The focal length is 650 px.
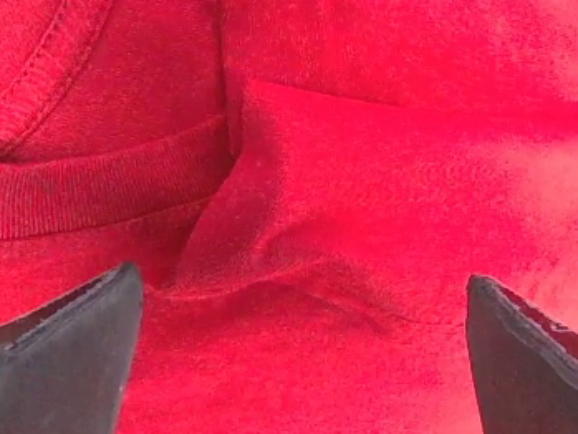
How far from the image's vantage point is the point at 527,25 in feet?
0.585

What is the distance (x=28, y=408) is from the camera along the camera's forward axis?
0.321ft

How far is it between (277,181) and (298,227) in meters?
0.014

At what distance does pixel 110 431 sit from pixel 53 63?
82mm

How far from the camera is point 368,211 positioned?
0.523 feet

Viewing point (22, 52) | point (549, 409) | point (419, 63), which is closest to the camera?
point (549, 409)

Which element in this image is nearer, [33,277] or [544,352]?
[544,352]

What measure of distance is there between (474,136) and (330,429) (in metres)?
0.114

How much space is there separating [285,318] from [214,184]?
50mm

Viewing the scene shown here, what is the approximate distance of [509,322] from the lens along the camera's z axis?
0.114 m

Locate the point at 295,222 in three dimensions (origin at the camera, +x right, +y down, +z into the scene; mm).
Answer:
(2, 1, 152)

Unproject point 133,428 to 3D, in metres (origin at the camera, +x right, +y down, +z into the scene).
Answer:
(-0.046, 0.063, 0.198)

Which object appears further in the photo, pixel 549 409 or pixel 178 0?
pixel 178 0

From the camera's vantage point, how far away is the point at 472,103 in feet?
0.603

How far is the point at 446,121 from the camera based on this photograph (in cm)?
16.5

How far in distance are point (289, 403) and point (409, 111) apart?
0.105m

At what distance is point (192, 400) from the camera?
200 mm

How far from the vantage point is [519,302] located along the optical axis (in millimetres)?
122

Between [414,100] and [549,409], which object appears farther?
[414,100]

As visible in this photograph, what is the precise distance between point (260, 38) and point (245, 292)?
0.072 m

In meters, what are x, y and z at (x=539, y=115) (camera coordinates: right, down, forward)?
(0.074, -0.030, 0.188)

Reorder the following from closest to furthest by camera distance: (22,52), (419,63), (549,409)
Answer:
(549,409) → (22,52) → (419,63)

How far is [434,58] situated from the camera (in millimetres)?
176
